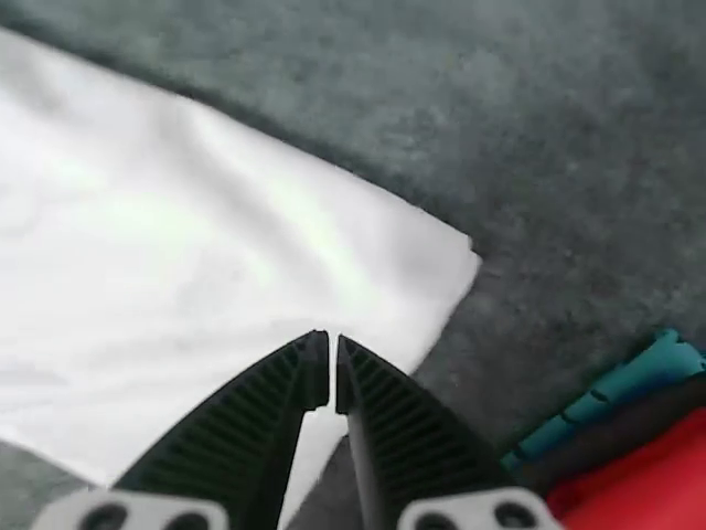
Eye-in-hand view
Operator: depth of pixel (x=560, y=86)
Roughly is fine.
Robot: 146 mm
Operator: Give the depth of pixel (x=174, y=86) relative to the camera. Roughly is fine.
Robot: 145 mm
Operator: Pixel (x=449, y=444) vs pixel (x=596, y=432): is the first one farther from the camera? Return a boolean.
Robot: false
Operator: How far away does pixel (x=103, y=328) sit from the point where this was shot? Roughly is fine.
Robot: 176 mm
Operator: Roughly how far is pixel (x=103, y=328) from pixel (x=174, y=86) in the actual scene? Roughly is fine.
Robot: 88 mm
